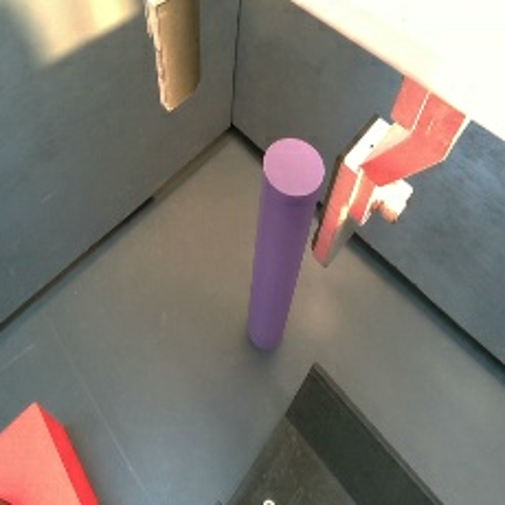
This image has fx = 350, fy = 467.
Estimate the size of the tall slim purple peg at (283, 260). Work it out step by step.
Real span ≈ 14.6 cm
Edges: (275, 347), (296, 139)
Span in pixels = √((296 − 275)² + (347 − 139)²) = 209 px
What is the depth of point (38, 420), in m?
0.218
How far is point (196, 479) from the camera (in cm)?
24.7
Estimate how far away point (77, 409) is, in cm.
26.8
